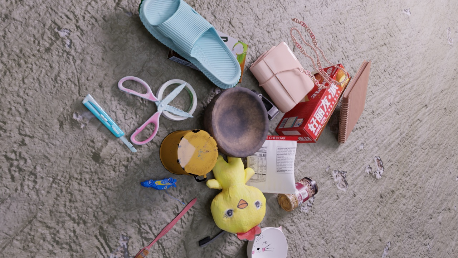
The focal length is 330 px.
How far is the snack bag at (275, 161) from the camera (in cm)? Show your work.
Edge pixels: (271, 135), (271, 193)
Actual size ≈ 14.5 cm
Apparent size = 193 - 135 = 58 px
Depth = focal length × actual size / apparent size = 330 × 14.5 / 58 = 82.5 cm
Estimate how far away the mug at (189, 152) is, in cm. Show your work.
Edge pixels: (159, 154), (218, 154)
Actual size ≈ 12.8 cm
Apparent size = 218 - 159 = 59 px
Depth = focal length × actual size / apparent size = 330 × 12.8 / 59 = 71.6 cm
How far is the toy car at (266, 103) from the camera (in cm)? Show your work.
Edge pixels: (252, 89), (271, 120)
Actual size ≈ 9.1 cm
Apparent size = √((271 - 252)² + (120 - 89)²) = 36 px
Depth = focal length × actual size / apparent size = 330 × 9.1 / 36 = 83.4 cm
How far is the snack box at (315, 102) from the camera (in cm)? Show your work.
Edge pixels: (340, 69), (297, 142)
Actual size ≈ 23.2 cm
Apparent size = √((340 - 297)² + (142 - 69)²) = 85 px
Depth = focal length × actual size / apparent size = 330 × 23.2 / 85 = 90.1 cm
